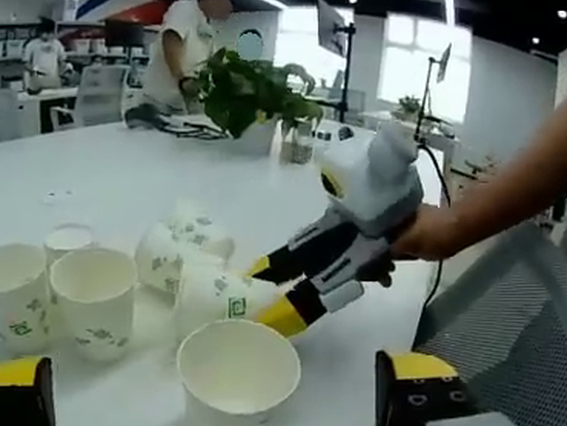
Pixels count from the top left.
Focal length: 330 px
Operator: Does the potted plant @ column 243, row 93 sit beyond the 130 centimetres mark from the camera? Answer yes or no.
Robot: No.
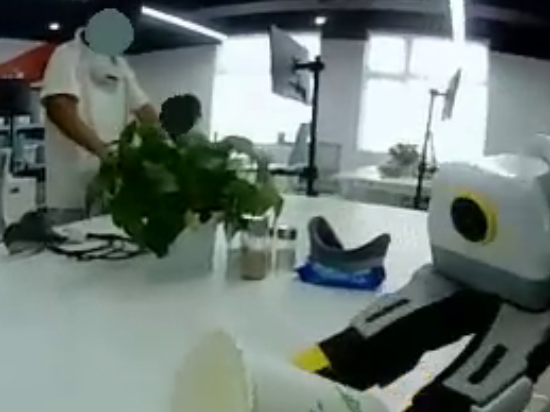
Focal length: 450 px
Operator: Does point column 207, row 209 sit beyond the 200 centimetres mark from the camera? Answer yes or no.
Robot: No.
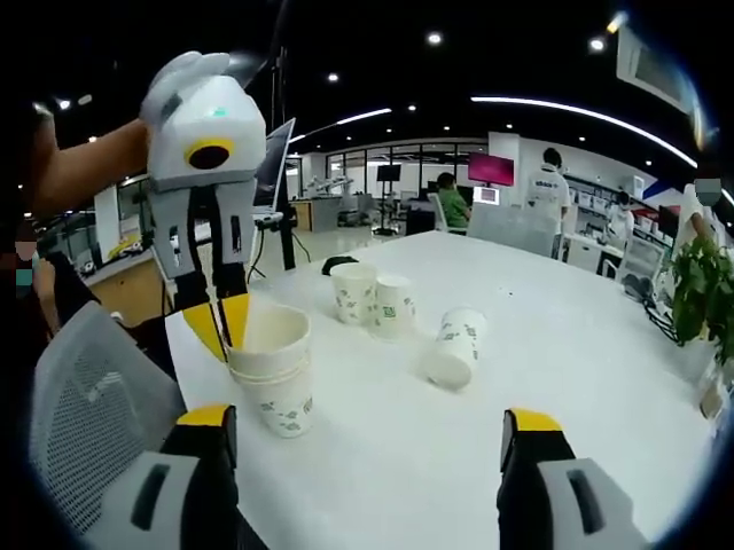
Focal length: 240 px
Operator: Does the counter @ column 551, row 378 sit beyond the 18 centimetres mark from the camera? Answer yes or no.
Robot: Yes.
